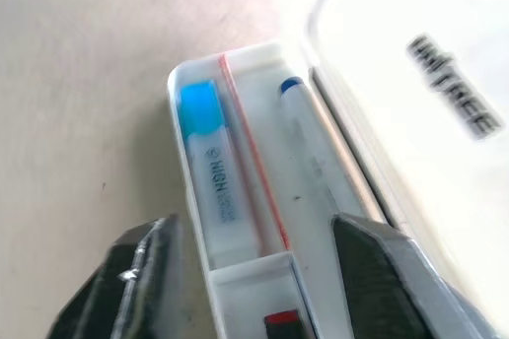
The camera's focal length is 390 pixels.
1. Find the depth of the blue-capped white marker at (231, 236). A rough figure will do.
The z-distance from the camera to the blue-capped white marker at (231, 236) is 181 millimeters.
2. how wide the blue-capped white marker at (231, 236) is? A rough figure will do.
The width across the blue-capped white marker at (231, 236) works out to 23 millimeters.
